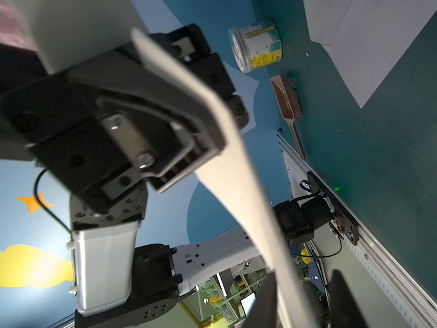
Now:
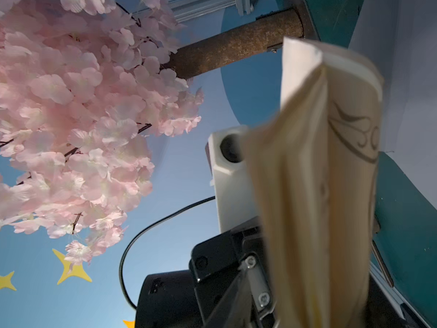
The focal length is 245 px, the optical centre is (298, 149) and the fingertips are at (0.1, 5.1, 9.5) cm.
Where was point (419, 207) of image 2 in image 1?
[341, 96]
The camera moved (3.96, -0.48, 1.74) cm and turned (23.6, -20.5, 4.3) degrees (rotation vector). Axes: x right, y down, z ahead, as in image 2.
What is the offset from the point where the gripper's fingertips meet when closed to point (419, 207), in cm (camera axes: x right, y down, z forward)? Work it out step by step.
Match in image 1: (341, 96)
Lens distortion: small
Without the rotation = (341, 96) rotated by (-23.6, 20.5, -4.3) degrees = (442, 192)
Parallax in x = 442 - 419 = 23 px
Pixels from centre = 442 - 298 = 144 px
Depth = (focal length * move right - pixels from centre * move ahead) / parallax = (245 * 3.96 - 144 * 1.74) / 23 = (970.2 - 250.56) / 23 = 719.64 / 23 = 31.3 cm
Right of the camera ≈ 15.5 cm
Down from the camera ≈ 6.9 cm
Offset = (right, down, depth) - fingertips = (15.5, 6.9, 31.3) - (0.1, 5.1, 9.5) = (15.4, 1.8, 21.8) cm
Between the fingers? no
